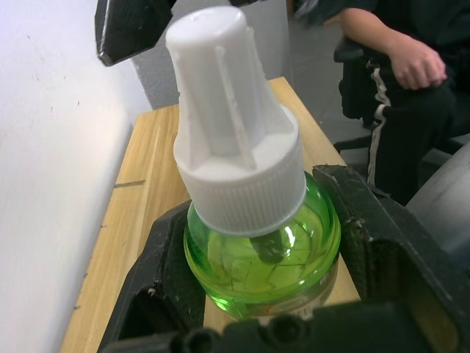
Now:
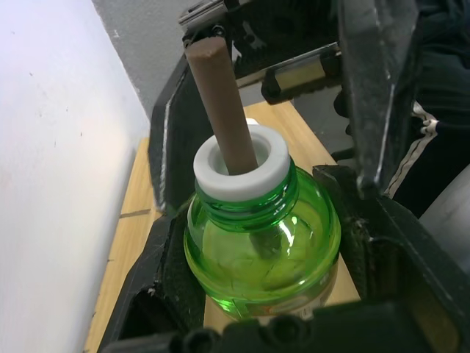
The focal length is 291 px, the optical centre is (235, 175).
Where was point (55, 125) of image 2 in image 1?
[52, 91]
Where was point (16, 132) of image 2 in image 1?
[13, 92]
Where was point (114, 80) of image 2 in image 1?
hidden
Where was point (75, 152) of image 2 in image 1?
[71, 121]
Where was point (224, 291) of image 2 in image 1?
moved
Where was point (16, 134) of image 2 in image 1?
[13, 94]
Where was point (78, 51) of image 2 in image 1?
[78, 19]
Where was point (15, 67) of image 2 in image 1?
[12, 26]
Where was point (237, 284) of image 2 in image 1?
moved
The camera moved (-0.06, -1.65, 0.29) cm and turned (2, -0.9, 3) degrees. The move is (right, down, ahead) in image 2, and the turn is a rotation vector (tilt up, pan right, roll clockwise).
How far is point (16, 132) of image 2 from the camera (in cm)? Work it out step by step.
In image 1: (13, 92)
Lens distortion: small
Corrected for the turn = (13, 92) rotated by (-2, 0.9, -3) degrees = (18, 115)
Parallax in y = 115 − 132 = -17 px
Pixels from centre = 115 − 175 = -60 px
Depth = (focal length × move down − pixels from centre × move ahead) ÷ parallax = (291 × (-1.65) − (-60) × 0.29) ÷ (-17) = (-480.15 − (-17.4)) ÷ (-17) = -462.75 ÷ (-17) = 27.2 cm
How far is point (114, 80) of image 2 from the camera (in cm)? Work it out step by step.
In image 1: hidden, so can't triangulate
Estimated depth ≈ 57.6 cm
